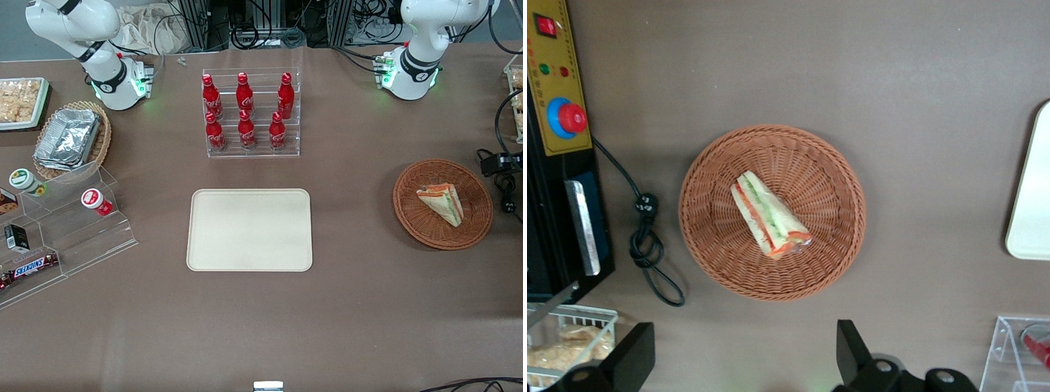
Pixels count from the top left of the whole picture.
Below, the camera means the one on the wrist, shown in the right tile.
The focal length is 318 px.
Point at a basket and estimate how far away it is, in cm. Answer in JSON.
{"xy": [710, 244], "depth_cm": 53.7}
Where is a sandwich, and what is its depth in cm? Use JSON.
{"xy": [768, 214], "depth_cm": 46.0}
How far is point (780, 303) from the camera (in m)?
0.596
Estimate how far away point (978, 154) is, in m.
0.501
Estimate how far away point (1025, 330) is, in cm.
57.3
